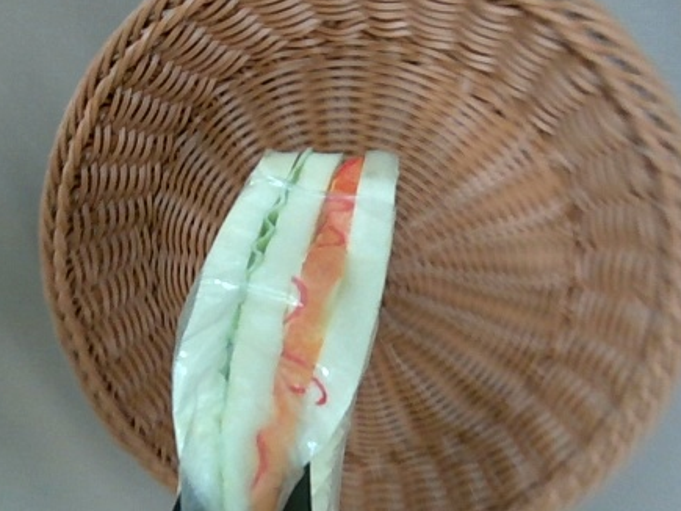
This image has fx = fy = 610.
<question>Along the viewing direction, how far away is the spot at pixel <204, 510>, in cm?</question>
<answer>Close to 12.6 cm.</answer>
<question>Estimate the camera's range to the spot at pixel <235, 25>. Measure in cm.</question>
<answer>Close to 27.2 cm.</answer>
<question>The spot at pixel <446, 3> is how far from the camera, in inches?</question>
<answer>Somewhere near 10.1 in.</answer>
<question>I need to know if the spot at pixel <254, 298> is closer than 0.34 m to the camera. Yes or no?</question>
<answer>Yes.</answer>
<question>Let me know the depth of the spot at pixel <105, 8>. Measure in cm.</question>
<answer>Around 31.5 cm.</answer>
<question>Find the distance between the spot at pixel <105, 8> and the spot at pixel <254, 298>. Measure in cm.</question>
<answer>About 23.6 cm, straight-line.</answer>
